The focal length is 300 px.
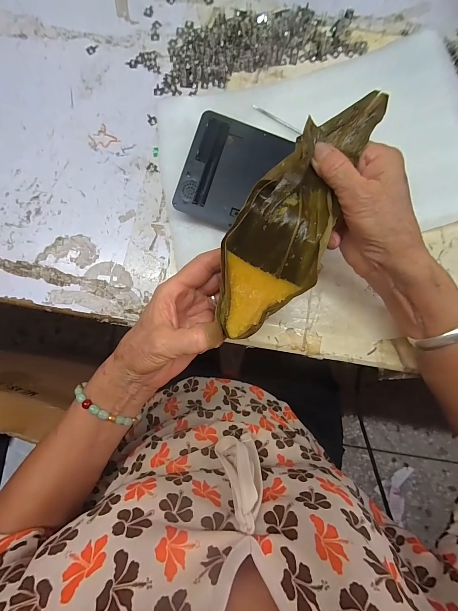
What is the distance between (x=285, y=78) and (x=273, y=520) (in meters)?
0.428

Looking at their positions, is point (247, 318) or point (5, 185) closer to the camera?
point (247, 318)

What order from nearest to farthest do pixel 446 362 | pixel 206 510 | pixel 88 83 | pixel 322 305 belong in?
pixel 206 510, pixel 446 362, pixel 322 305, pixel 88 83

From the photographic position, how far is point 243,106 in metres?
0.324

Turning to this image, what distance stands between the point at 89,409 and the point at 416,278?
0.288 metres

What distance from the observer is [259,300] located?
0.721 ft

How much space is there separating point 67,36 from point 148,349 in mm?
387

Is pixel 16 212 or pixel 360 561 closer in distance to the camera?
pixel 360 561

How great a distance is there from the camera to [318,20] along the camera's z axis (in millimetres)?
337

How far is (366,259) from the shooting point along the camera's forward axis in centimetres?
23.5

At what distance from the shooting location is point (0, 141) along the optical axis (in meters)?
0.332

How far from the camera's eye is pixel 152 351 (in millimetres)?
223

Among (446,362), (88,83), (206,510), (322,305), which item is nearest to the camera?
(206,510)

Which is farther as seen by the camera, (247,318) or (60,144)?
(60,144)

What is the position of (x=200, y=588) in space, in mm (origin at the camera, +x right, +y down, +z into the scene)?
(-15, 152, 159)

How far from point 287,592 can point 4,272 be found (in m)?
0.365

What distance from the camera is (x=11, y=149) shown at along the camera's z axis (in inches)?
12.99

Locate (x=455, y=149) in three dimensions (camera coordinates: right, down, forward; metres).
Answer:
(0.231, -0.160, 0.302)

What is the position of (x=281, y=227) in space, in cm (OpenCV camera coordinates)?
(4.0, -5.9, 22.3)

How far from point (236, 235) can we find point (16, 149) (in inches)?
11.28

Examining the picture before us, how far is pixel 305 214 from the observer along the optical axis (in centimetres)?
22.5

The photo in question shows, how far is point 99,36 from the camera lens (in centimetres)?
34.5

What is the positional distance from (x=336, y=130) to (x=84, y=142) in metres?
0.266
